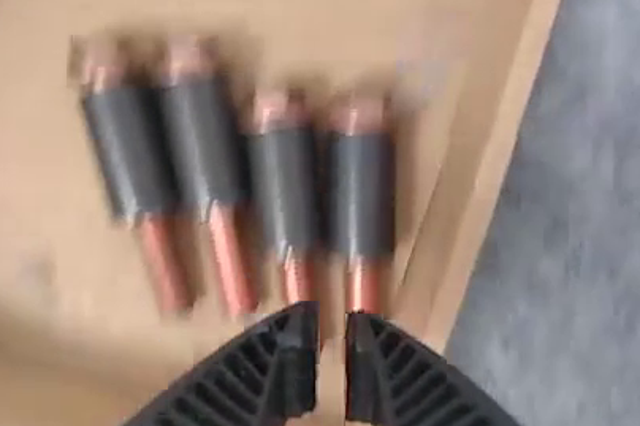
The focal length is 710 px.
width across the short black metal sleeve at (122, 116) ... 0.016 m
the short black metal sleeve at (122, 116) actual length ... 0.030 m
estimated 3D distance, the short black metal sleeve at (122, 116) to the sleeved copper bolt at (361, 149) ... 0.057 m
